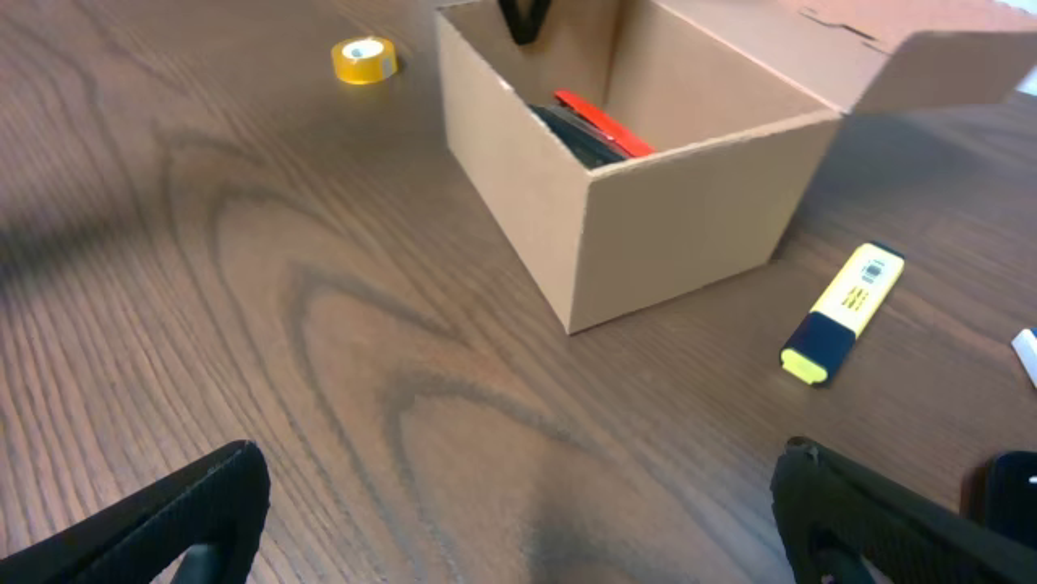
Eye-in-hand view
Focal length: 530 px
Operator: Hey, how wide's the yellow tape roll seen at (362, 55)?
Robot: Somewhere near 5.3 centimetres.
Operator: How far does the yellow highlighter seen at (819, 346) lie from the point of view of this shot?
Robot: Its depth is about 25.4 centimetres.
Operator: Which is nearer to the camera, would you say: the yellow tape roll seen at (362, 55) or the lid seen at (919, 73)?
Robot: Pretty sure it's the lid.
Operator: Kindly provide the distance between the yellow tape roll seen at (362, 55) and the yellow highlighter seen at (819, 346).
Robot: About 41.0 centimetres.
